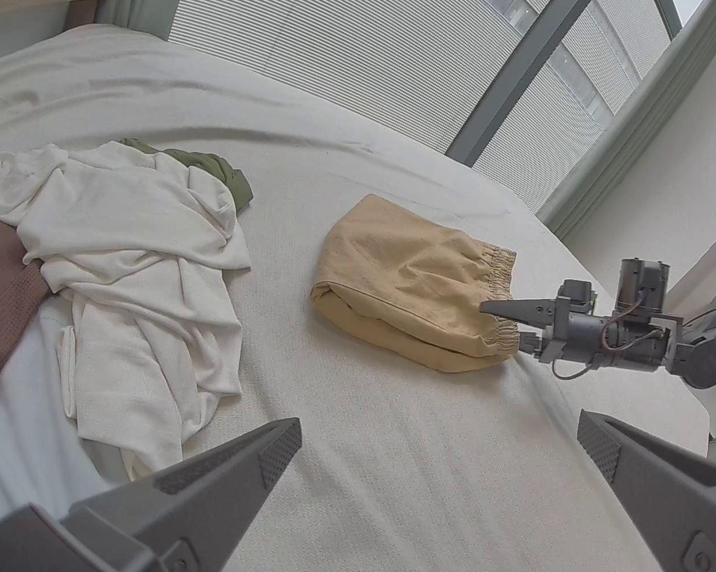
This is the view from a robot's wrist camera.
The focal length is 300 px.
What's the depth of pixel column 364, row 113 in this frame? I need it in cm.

115.0 cm

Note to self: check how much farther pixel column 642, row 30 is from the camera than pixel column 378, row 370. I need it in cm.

50.2 cm

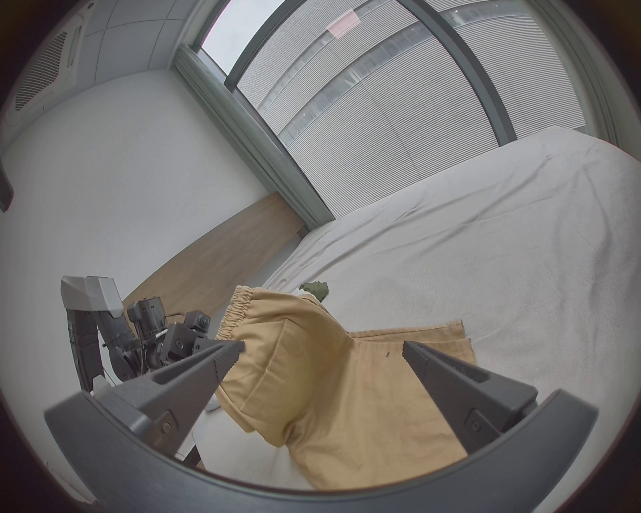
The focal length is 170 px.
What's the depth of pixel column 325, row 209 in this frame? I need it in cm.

137.6 cm

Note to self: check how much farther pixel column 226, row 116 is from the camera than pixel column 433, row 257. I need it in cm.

71.9 cm

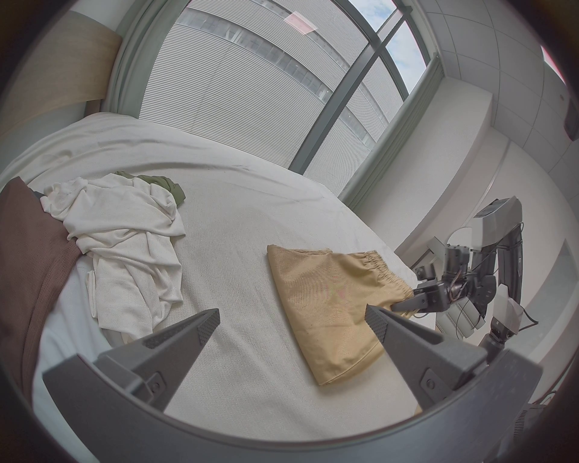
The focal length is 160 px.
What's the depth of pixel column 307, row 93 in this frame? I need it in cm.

103.4 cm

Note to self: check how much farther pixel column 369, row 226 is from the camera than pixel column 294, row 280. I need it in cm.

163.5 cm

